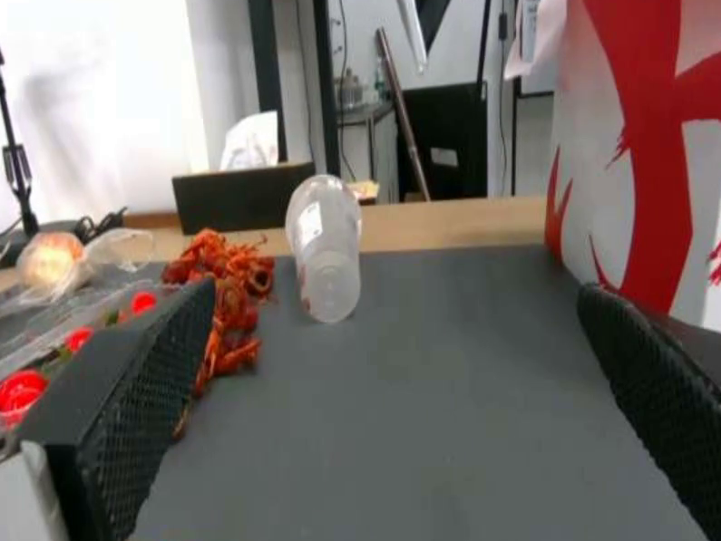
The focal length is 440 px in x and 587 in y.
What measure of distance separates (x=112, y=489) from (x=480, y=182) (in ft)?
8.751

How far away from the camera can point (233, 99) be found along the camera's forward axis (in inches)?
37.65

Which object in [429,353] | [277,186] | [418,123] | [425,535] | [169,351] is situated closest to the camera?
[169,351]

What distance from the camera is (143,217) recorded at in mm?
869

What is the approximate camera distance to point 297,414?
324mm

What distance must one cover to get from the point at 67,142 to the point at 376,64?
2.061 meters

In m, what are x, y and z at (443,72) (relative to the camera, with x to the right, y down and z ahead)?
(0.501, -0.892, 2.663)

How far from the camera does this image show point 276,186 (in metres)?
0.745

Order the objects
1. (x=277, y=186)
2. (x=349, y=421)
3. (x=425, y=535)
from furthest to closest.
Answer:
(x=277, y=186), (x=349, y=421), (x=425, y=535)

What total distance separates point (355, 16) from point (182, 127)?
2.093 meters

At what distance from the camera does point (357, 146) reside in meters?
1.850

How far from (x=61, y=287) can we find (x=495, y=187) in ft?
8.115

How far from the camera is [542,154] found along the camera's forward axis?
99.53 inches

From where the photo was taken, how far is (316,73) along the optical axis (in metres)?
1.387

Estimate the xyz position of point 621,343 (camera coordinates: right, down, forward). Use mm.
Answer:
(62, 13, 105)

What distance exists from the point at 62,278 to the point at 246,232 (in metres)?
0.279

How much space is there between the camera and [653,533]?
21.2 cm

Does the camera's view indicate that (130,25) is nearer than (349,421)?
No

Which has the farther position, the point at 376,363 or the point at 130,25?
the point at 130,25

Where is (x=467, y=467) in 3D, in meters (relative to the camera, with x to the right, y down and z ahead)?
(0.064, 0.088, 0.263)

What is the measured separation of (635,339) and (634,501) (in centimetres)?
17.1

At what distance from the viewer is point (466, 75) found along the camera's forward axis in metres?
2.640

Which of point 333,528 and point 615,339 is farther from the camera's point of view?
point 333,528
